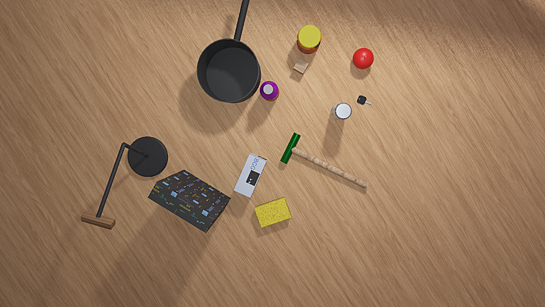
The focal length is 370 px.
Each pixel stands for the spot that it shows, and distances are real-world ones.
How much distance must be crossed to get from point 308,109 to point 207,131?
365 mm

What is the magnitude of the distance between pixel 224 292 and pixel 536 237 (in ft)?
3.642

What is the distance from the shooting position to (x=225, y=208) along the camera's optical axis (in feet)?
4.383

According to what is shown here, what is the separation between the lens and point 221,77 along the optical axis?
4.244 ft

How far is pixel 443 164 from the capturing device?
1.282 m

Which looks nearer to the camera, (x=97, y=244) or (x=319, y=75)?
(x=319, y=75)

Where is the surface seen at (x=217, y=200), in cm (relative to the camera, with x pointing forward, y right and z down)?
(122.0, -18.1, 15.3)

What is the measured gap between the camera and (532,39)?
1232 millimetres

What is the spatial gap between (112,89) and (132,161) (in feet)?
0.862

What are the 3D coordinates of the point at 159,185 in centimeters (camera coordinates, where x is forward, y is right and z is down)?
(106.4, -32.3, 9.1)

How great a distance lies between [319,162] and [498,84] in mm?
654

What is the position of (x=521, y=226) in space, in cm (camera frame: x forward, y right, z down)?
(128.6, 86.1, 25.3)

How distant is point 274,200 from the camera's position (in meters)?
1.313

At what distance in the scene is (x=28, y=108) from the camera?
4.409 ft

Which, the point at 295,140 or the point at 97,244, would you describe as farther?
the point at 97,244

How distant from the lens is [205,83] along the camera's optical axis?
1259 millimetres

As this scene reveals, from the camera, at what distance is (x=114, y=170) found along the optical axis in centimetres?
108.3

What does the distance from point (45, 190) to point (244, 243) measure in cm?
75.9

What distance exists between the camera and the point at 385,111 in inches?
50.29

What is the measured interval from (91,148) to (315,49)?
0.866 meters
